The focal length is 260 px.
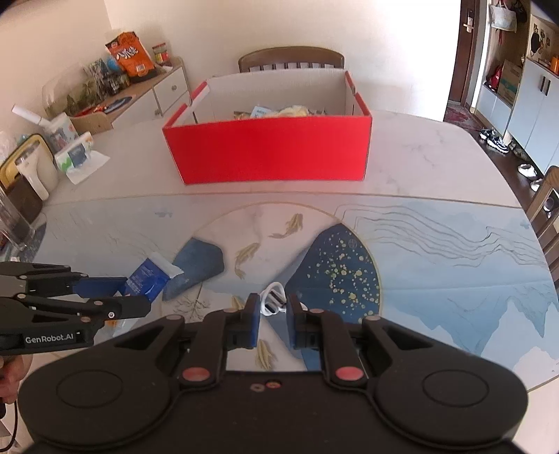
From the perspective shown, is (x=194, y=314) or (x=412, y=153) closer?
(x=194, y=314)

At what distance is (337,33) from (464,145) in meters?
0.794

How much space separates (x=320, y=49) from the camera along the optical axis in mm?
859

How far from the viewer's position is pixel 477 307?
0.734 feet

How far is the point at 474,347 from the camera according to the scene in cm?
19.8

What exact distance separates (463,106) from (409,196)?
3.012 metres

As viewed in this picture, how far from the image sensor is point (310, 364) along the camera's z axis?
22.0cm

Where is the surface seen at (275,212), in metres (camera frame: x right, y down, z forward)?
(0.001, -0.034, 0.340)

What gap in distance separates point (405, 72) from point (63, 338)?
4.410 feet

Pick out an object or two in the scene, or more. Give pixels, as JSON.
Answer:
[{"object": "limp white cable", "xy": [274, 297]}]

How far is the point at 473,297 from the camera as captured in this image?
0.232 meters

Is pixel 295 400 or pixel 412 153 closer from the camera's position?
pixel 295 400

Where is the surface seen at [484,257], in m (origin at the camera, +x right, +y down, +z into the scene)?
(0.278, 0.024, 0.260)

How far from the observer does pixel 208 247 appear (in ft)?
1.038

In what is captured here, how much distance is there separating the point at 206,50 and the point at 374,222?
113.5 centimetres

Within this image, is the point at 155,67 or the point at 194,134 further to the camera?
the point at 155,67

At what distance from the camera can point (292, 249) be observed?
30.2cm

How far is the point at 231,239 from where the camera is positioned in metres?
0.321
